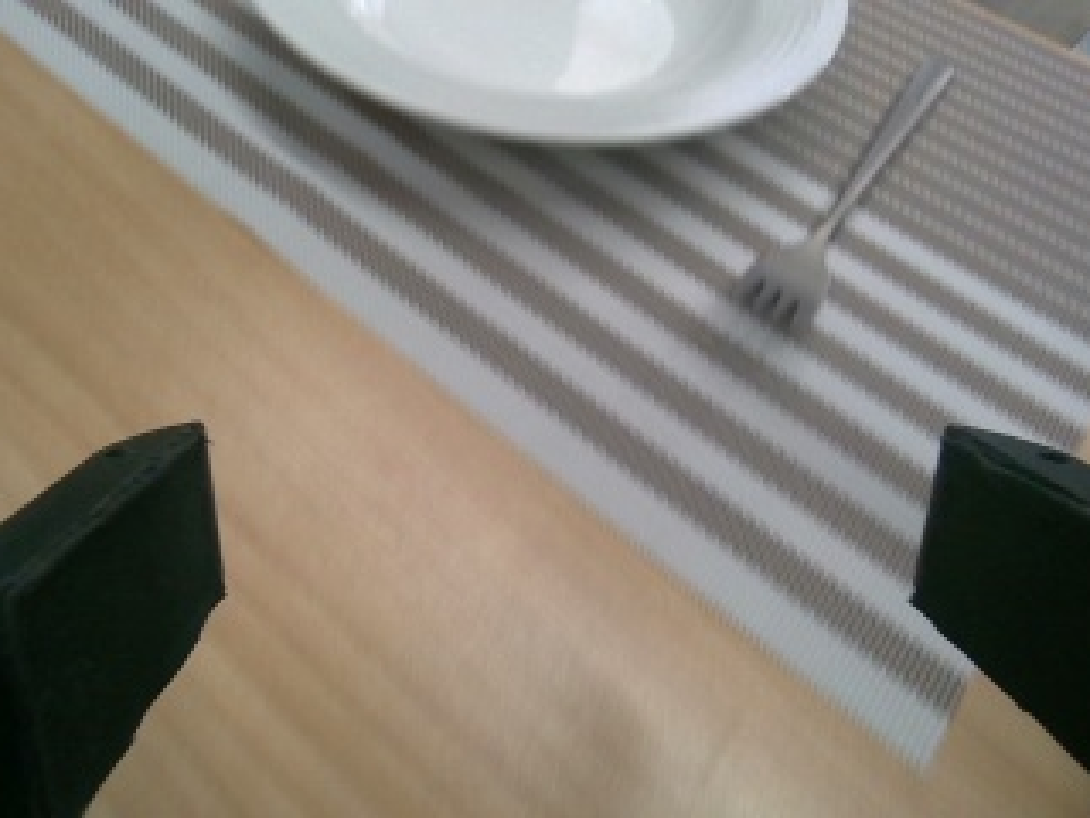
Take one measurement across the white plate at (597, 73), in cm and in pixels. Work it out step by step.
Real size ~ 15.0 cm
Edge pixels: (321, 71), (819, 71)
Apparent size = 819 - 321 = 498 px
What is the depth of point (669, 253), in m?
0.233
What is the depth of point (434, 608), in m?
0.172
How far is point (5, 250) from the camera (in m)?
0.212
